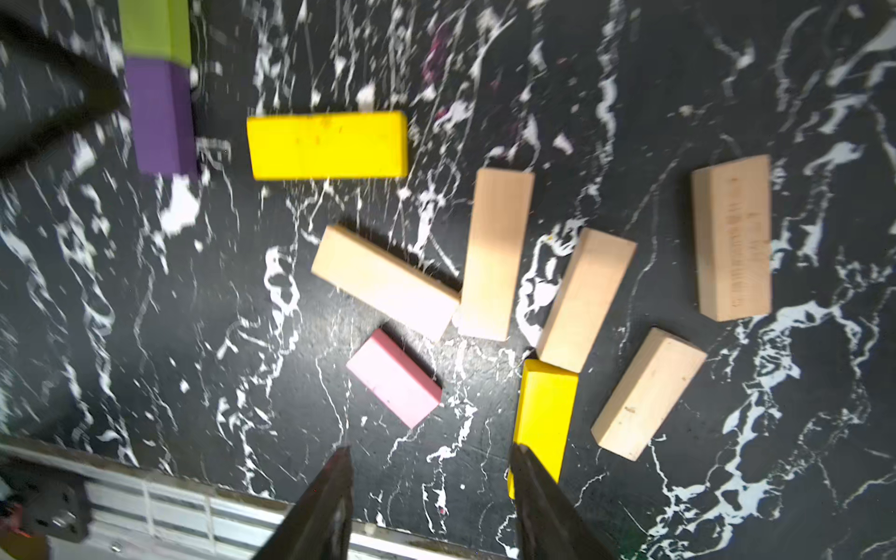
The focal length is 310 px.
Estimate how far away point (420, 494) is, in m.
0.240
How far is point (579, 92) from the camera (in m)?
0.163
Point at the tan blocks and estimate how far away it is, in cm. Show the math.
Location: (495, 251)
Edges: (467, 249), (521, 258)
Size in the image = sqrt((521 - 467)**2 + (258 - 249)**2) = 55 px
Real size ~ 3.0 cm
Distance from the camera = focal length * real size / size in the image = 310 * 3.0 / 55 = 16.9 cm
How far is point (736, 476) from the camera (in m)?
0.201
